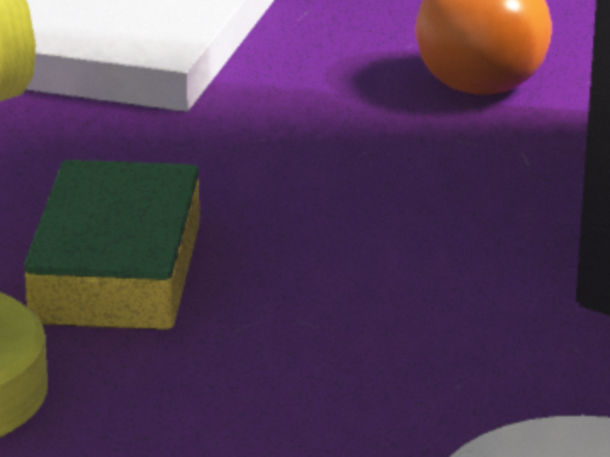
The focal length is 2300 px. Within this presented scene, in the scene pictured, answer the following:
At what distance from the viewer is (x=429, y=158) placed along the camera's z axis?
129.9cm

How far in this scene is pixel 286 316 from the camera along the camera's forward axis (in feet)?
3.776

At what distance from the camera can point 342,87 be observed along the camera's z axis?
4.525ft

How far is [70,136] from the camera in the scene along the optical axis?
1323 mm

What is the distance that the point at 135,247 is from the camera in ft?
3.743

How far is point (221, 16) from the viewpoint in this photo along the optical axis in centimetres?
140.5

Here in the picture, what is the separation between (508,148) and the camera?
4.297 feet

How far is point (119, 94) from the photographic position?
1357 millimetres

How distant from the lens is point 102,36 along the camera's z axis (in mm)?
1379
